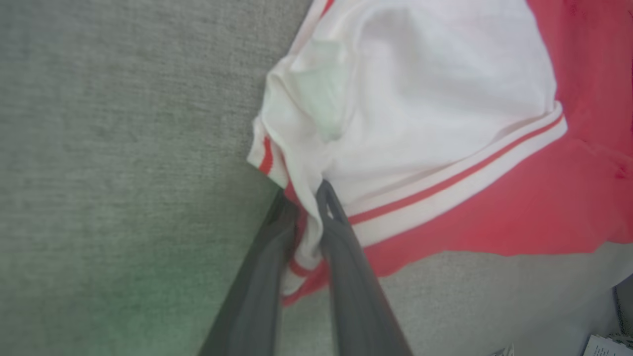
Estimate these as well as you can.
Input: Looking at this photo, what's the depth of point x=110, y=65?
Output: It's 6.8 cm away.
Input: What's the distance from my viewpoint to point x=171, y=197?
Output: It's roughly 7.9 cm from the lens.
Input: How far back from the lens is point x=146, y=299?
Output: 8.0 cm or so.
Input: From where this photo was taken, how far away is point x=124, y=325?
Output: I'd say 7.9 cm.
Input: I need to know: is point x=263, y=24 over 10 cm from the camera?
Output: no
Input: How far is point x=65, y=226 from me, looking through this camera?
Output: Looks like 6.9 cm.
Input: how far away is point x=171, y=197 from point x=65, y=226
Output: It comes to 3.1 cm.
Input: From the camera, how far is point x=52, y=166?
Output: Roughly 6.6 cm from the viewpoint.
